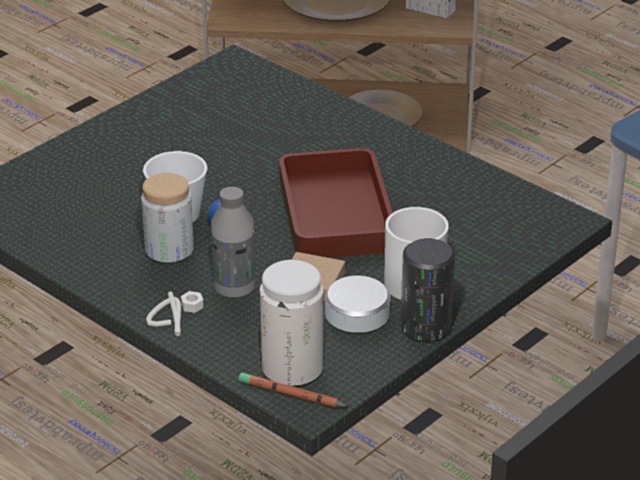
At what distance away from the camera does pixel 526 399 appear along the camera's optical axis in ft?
10.940

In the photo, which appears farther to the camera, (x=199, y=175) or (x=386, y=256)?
(x=199, y=175)

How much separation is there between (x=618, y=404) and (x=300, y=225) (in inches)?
24.40

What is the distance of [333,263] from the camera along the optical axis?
2463 mm

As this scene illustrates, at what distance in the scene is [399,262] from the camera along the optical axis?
240.1 centimetres

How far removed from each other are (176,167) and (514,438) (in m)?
0.802

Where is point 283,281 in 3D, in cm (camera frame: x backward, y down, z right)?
(-222.4, 5.0, -4.4)

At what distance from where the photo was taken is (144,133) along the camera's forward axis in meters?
2.770

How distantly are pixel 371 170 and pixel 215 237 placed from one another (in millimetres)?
352

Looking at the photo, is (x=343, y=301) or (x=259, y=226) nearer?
(x=343, y=301)

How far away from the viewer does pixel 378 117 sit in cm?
280.7

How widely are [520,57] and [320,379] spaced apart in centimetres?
218.3

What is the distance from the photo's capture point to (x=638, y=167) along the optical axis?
395.8 centimetres

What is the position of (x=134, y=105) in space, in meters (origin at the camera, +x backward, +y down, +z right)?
(-2.836, -0.207, -0.286)

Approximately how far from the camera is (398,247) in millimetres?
2389

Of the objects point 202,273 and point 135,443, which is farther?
point 135,443

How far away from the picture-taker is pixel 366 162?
8.772 feet
